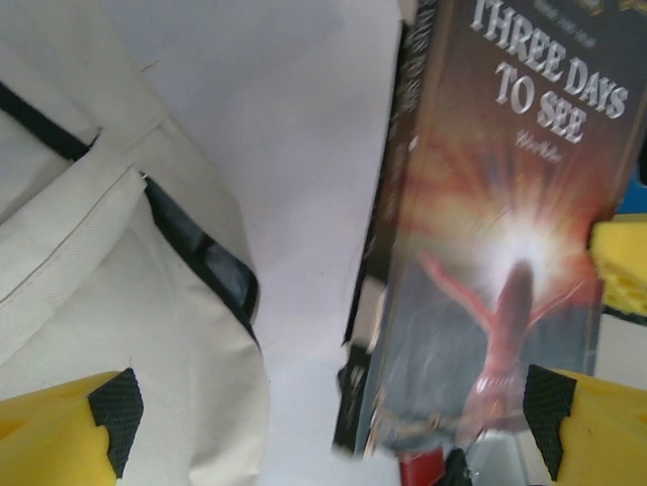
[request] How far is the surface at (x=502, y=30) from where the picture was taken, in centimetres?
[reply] 14.8 centimeters.
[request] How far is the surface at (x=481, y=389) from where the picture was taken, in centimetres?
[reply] 16.8 centimeters.
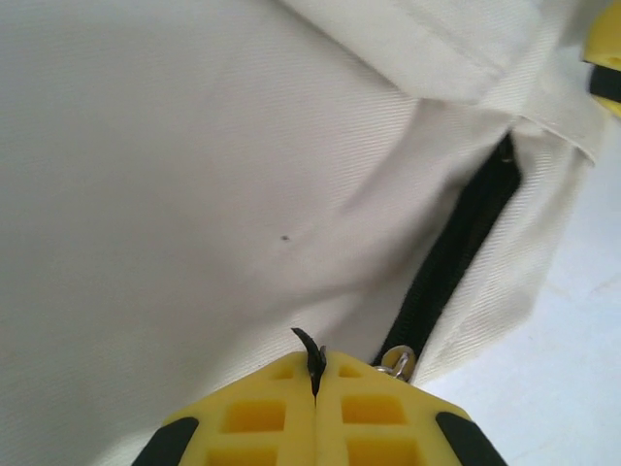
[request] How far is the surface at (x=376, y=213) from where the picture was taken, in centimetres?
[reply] 13.2 centimeters.
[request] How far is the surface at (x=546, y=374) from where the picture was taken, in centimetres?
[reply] 17.2 centimeters.
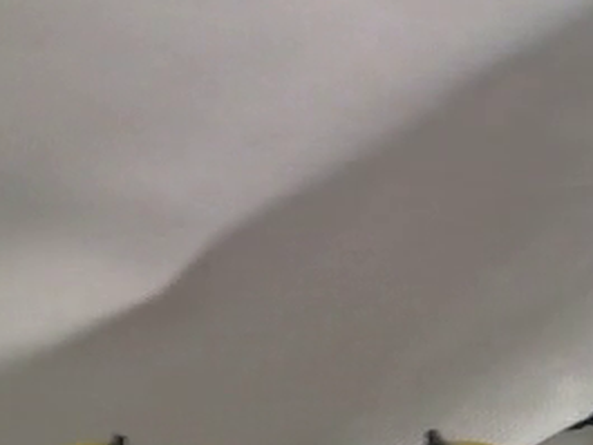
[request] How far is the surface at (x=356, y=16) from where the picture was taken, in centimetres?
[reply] 21.3 centimeters.
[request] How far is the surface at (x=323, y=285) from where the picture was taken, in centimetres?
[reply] 18.0 centimeters.
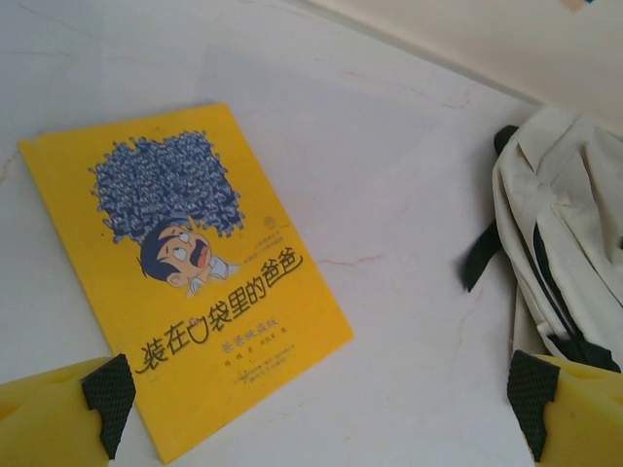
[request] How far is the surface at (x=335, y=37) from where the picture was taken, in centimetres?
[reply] 42.3 centimeters.
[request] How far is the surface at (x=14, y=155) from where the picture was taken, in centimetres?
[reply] 23.5 centimeters.
